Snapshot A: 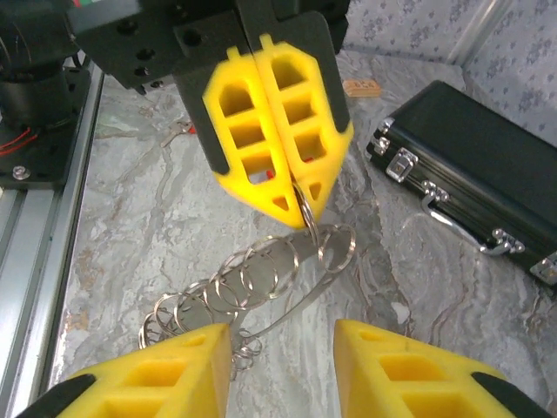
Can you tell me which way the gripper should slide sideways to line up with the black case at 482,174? right
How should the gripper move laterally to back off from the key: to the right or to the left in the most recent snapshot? right
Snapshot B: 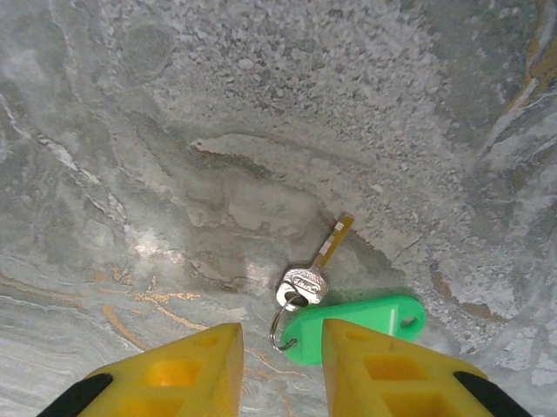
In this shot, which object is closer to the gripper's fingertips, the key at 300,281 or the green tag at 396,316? key
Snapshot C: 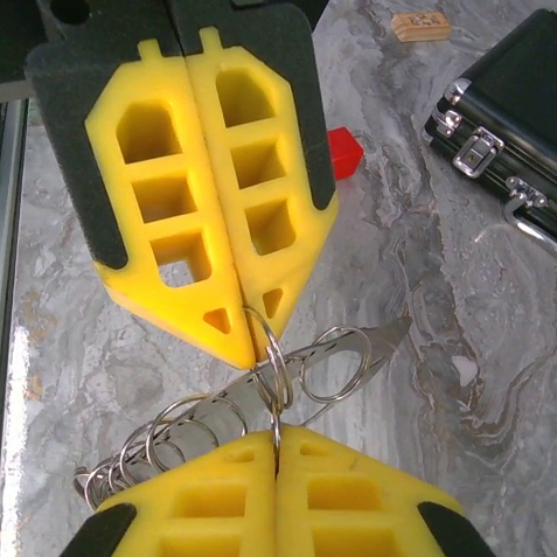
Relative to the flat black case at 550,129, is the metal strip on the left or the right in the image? left
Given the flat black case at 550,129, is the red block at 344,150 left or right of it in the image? left
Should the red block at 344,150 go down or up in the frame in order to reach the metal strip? down
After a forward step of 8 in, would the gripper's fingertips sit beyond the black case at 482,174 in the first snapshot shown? no
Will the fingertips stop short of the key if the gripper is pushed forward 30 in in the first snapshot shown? no
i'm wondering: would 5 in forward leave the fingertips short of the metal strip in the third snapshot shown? yes
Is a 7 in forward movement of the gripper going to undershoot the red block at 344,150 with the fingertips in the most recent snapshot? yes
